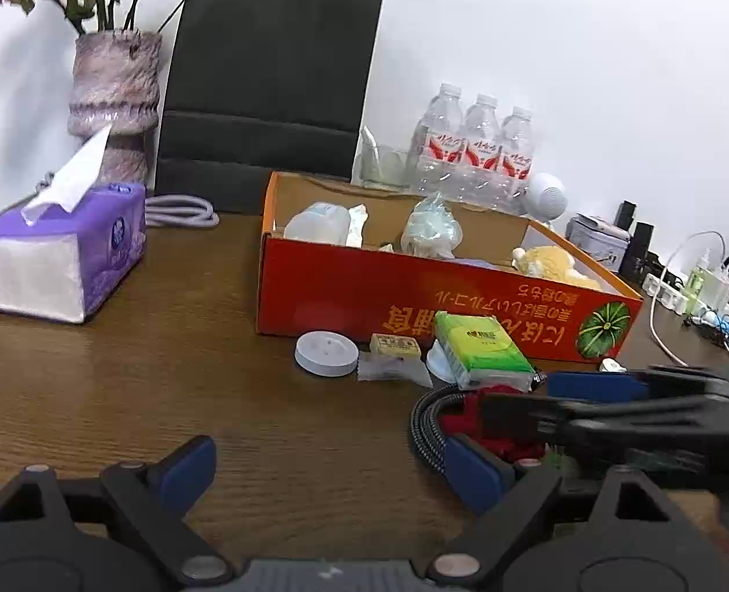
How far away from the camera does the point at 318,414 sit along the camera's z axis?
23.2 cm

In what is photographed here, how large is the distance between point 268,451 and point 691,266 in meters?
1.10

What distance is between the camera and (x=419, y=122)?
2.131ft

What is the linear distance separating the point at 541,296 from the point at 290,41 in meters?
0.42

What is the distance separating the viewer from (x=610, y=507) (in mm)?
68

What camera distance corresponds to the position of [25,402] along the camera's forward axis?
0.585ft

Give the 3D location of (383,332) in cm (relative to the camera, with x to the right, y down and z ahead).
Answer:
(1.3, 2.5, 30.4)

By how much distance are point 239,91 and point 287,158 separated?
10.9cm

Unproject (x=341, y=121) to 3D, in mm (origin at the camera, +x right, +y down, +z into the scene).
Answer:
(-26, -226, 525)

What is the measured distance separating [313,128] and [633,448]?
1.666 ft

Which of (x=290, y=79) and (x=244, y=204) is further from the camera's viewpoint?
(x=244, y=204)

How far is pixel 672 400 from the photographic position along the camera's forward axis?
125mm

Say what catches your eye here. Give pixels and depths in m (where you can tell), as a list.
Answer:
- red cardboard box (392, 289): 0.288 m
- purple tissue box (62, 248): 0.227 m
- black paper bag (271, 87): 0.493 m
- red rose (467, 416)
- vase (117, 87): 0.443 m
- coiled braided cable (427, 428)

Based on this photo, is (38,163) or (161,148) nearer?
(161,148)

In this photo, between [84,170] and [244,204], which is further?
[244,204]

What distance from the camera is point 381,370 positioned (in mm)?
272

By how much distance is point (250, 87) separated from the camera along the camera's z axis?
1.601 ft

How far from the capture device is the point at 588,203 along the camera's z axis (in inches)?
29.68
